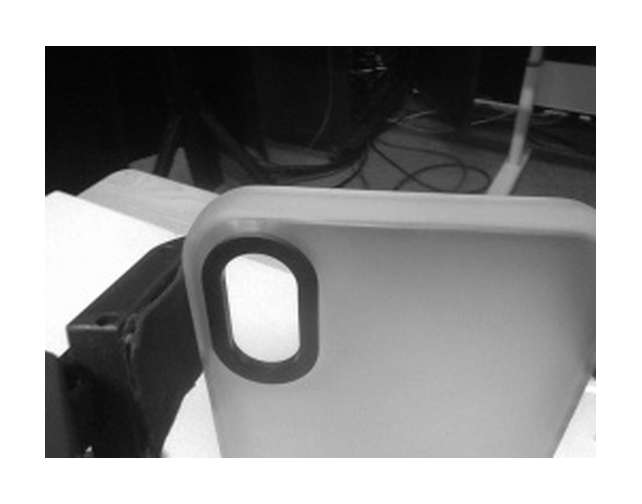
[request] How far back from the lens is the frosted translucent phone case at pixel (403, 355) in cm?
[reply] Looks like 7.5 cm.
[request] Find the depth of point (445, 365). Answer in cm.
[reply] Roughly 7.6 cm from the viewpoint.
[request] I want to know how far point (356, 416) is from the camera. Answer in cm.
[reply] Its depth is about 8.3 cm.
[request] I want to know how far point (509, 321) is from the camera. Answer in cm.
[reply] The camera is 7.1 cm from point (509, 321).
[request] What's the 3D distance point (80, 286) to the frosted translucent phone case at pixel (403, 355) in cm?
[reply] Around 43.4 cm.
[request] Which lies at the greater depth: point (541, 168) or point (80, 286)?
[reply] Point (541, 168) is further.
